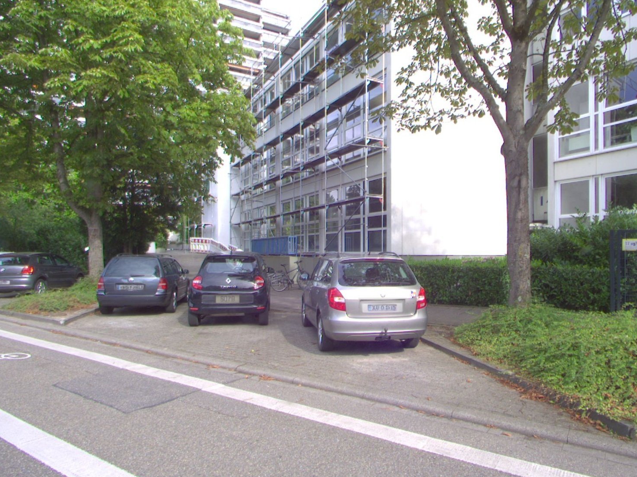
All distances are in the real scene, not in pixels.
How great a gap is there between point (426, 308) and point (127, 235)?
18.4 meters

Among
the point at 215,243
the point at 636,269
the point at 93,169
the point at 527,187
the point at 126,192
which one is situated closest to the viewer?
the point at 527,187

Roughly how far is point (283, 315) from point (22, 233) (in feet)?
86.6

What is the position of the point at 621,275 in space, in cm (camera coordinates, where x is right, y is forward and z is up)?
(678, 901, -79)

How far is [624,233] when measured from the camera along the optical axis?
8987 millimetres

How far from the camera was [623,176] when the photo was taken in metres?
14.5

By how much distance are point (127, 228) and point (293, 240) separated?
26.4 feet

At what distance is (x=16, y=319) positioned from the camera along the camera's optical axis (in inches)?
397

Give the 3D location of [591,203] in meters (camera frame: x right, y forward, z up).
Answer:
(10.41, 15.47, 1.29)

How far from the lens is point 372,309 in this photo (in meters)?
6.06

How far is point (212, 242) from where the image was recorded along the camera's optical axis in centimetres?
2951

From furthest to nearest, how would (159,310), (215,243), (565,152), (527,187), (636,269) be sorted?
(215,243)
(565,152)
(159,310)
(636,269)
(527,187)

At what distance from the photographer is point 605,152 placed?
49.1 feet

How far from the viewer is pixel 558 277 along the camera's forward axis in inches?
389

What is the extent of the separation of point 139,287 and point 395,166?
9249 mm

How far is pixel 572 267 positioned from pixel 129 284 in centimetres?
1068

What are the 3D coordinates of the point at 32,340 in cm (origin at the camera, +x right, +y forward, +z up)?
(-499, 789, -172)

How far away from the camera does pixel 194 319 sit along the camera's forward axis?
8932mm

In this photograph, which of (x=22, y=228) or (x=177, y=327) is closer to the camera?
(x=177, y=327)

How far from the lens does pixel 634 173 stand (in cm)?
1413

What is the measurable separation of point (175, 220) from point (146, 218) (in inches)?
76.2

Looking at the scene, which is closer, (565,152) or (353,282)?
(353,282)

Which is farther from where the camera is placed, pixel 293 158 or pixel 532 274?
pixel 293 158
